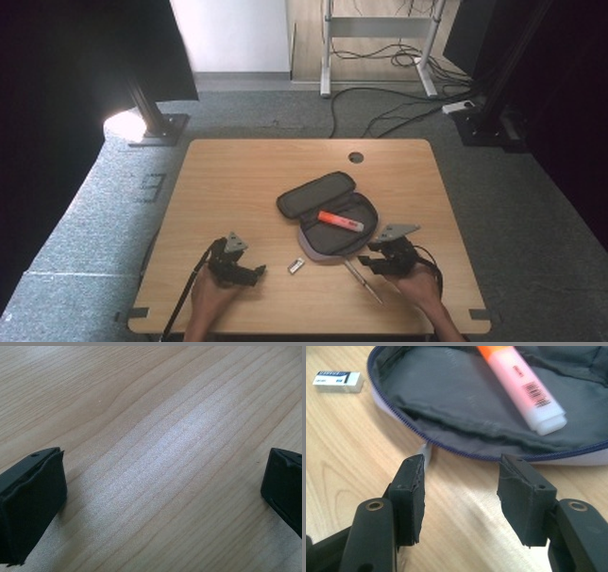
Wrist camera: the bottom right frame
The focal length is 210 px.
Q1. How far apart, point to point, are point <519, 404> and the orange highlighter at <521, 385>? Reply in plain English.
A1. Looks like 1.5 cm.

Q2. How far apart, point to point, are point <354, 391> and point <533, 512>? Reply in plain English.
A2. Looks like 19.0 cm.

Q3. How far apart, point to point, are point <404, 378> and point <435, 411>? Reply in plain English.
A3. Looks like 4.8 cm.

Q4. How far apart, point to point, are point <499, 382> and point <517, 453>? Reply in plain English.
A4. Looks like 7.7 cm.

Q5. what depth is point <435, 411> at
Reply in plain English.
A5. 16.9 cm, roughly.

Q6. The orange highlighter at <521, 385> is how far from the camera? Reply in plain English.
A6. It's roughly 16.1 cm from the lens.

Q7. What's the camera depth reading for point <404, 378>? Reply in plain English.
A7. Estimated at 18.5 cm.

